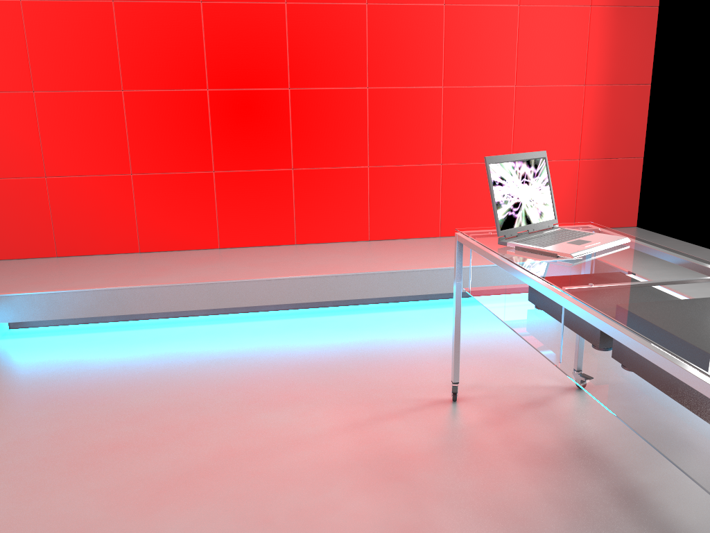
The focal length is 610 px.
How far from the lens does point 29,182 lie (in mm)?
3726

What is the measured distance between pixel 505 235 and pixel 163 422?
142cm

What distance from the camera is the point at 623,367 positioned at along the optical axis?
156cm

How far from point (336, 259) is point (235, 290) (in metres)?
0.68

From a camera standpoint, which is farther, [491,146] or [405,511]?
[491,146]

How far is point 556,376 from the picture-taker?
2.65 m

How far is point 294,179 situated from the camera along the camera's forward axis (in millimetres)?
3992

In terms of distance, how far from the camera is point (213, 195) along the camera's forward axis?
12.9ft

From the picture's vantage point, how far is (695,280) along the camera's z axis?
159cm

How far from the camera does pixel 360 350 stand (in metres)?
2.97

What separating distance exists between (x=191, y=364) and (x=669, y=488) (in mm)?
1974

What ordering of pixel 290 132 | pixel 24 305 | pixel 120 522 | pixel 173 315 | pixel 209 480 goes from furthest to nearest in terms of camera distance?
1. pixel 290 132
2. pixel 173 315
3. pixel 24 305
4. pixel 209 480
5. pixel 120 522

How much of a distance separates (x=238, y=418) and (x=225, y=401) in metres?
0.16

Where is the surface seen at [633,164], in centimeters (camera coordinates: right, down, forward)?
(198, -72, 437)

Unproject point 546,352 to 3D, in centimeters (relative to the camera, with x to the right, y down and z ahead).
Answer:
(52, 24, 168)

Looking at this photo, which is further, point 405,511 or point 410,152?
point 410,152

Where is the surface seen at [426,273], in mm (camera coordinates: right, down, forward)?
(403, 37, 3453)

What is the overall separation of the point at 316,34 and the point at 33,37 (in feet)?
5.37

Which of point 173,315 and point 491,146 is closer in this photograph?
point 173,315

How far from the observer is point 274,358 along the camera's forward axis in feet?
9.46

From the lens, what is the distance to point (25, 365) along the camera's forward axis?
2853 mm

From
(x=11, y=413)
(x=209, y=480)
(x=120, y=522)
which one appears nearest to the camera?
(x=120, y=522)

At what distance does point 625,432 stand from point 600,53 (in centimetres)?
289
